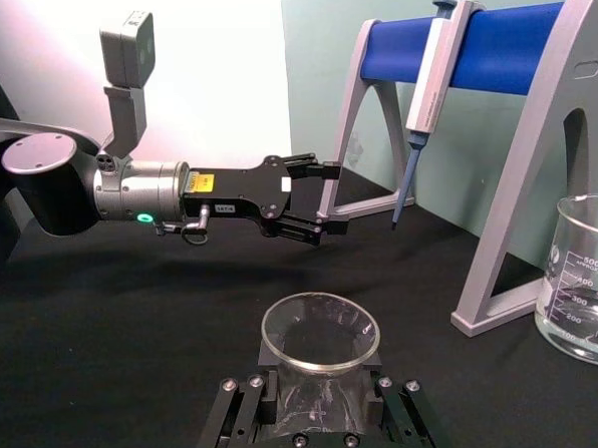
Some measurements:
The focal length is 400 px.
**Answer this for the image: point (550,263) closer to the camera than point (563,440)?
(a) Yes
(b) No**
b

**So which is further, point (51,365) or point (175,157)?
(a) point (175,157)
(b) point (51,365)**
a

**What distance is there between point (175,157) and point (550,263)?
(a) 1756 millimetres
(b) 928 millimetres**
b

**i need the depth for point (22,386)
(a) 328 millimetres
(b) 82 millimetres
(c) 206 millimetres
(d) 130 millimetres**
a

